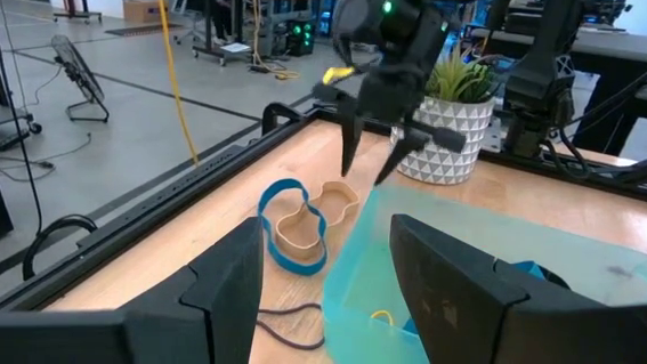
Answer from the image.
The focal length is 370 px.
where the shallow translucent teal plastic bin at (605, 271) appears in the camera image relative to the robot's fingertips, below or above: Below.
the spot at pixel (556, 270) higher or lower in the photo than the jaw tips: Lower.
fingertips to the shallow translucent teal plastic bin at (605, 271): 27.4 centimeters right, 15.0 centimeters down, 18.2 centimeters forward.
